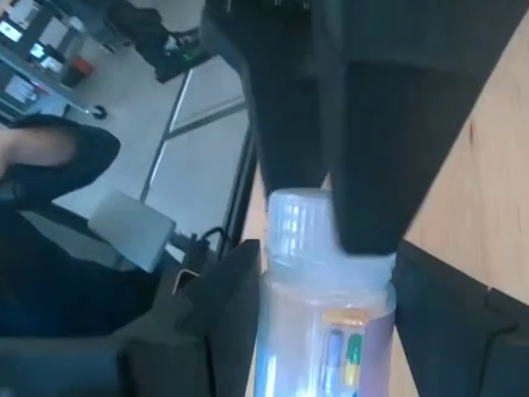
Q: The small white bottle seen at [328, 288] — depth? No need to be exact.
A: 0.09 metres
